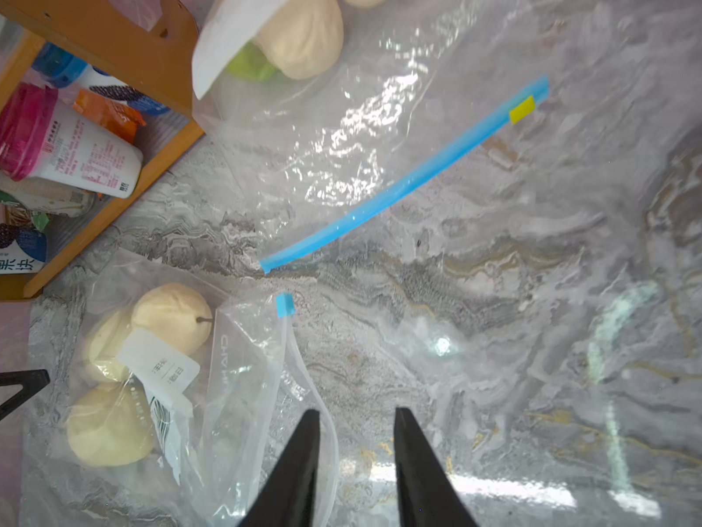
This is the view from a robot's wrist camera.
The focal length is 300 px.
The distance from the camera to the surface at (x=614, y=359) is 18 cm.
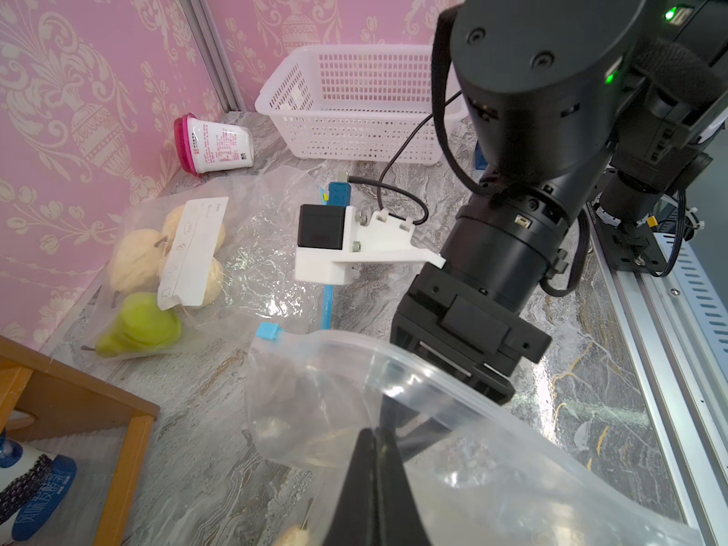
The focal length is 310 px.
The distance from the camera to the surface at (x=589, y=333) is 36 cm.
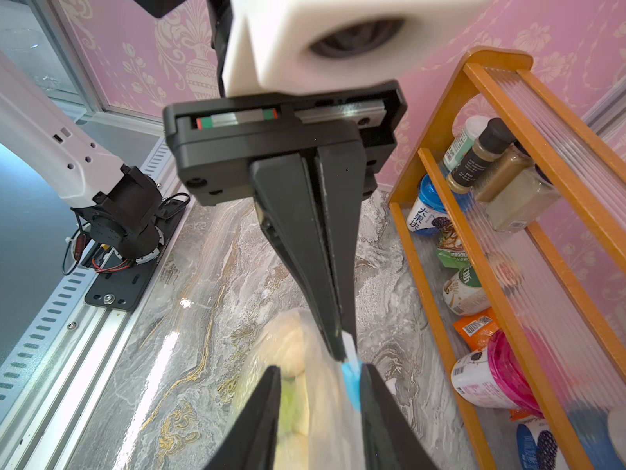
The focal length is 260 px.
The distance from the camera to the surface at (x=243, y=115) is 10 cm.
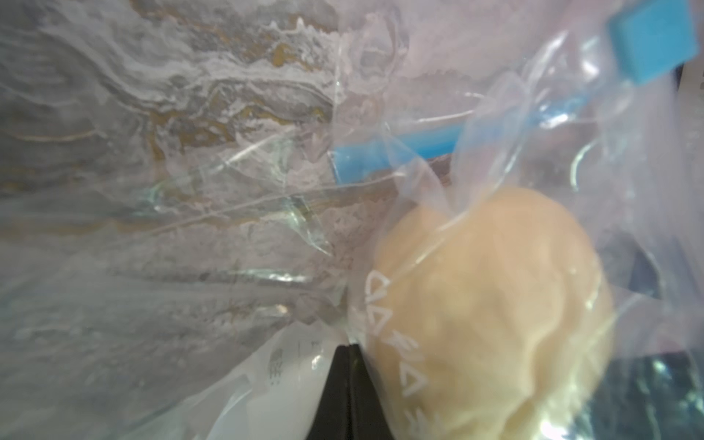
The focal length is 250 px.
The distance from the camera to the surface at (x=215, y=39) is 7 cm.
